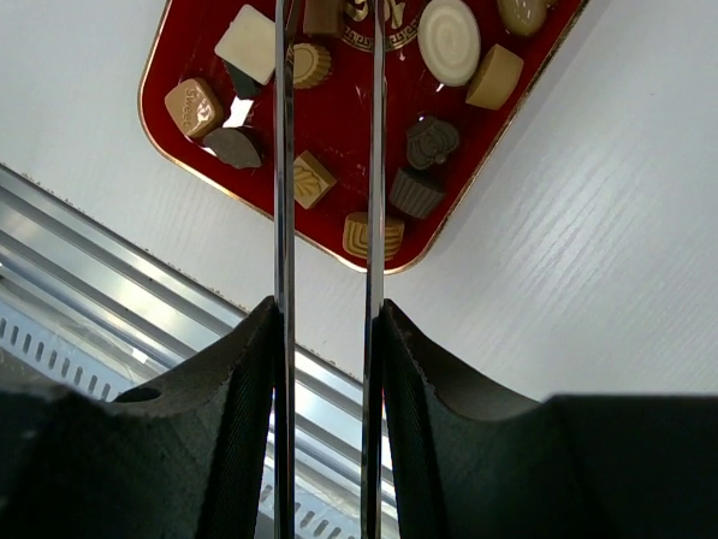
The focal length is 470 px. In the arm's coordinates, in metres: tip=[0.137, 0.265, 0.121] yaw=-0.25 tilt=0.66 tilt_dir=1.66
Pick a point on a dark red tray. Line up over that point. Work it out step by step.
Dark red tray: at (181, 51)
Spot straight below the gripper: (383, 238)
Gap right in the image ≈ -0.105 m
Gap up in the image ≈ 0.095 m
Image right, in the arm's axes = (cos(yaw), sin(yaw)) = (cos(-0.25), sin(-0.25)) = (0.969, -0.247)
Image up, in the arm's axes = (-sin(yaw), cos(yaw)) = (0.247, 0.969)
Move = gap right · image right + gap up · image up = -0.105 · (0.969, -0.247) + 0.095 · (0.247, 0.969) = (-0.078, 0.118) m
New position = tip + move = (0.137, 0.265) + (-0.078, 0.118) = (0.059, 0.383) m
Distance to move = √((-0.078)² + 0.118²) = 0.141 m
Lined up before the move (within 0.02 m)? 0.141 ≥ 0.02, so no
